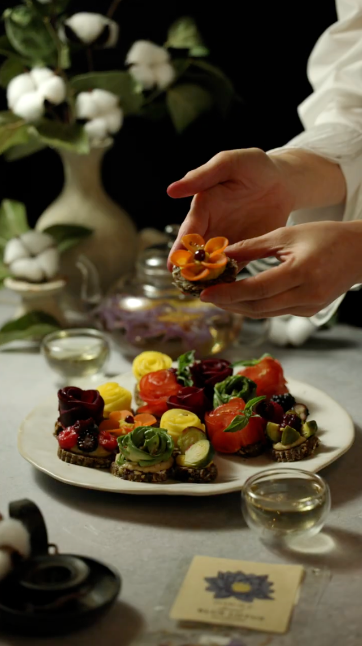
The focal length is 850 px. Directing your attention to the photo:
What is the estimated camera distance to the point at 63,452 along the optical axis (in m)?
1.01

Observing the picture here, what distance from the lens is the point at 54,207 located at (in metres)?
1.69

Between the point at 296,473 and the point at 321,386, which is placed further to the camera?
the point at 321,386

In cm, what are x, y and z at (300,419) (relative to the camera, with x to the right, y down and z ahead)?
(15, 12, 104)

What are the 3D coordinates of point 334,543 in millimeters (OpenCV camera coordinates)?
(158, 228, 879)

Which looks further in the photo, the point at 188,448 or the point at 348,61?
the point at 348,61

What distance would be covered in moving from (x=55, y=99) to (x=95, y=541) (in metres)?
0.92

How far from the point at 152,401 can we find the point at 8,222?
2.27 ft

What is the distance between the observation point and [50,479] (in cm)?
104

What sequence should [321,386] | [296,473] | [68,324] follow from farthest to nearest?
[68,324] → [321,386] → [296,473]

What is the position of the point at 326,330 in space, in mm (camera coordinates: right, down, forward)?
(285, 14, 1662)

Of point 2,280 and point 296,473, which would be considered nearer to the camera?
point 296,473

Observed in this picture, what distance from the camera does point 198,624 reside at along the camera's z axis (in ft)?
2.41

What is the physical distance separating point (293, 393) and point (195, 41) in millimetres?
827

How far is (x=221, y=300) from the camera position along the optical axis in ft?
3.18

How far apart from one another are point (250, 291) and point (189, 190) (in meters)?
0.21

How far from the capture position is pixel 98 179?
66.5 inches

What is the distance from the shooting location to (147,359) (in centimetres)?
121

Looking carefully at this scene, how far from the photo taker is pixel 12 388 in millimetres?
1379

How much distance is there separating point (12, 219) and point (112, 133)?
0.26 metres

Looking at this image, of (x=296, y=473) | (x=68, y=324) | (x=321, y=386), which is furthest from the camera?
(x=68, y=324)

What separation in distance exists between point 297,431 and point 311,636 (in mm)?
329

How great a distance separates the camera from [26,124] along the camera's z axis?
1.58 m
